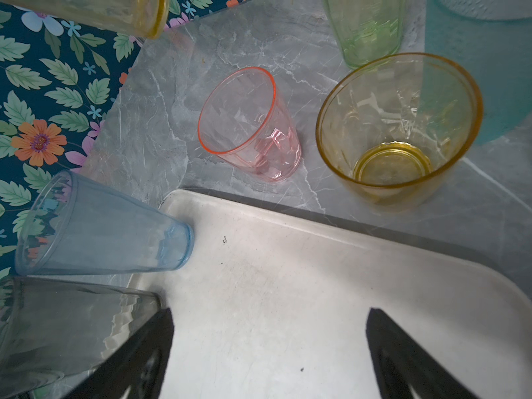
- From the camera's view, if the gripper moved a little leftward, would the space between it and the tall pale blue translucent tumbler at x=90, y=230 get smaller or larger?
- smaller
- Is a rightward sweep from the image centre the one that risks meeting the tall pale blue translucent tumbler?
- no
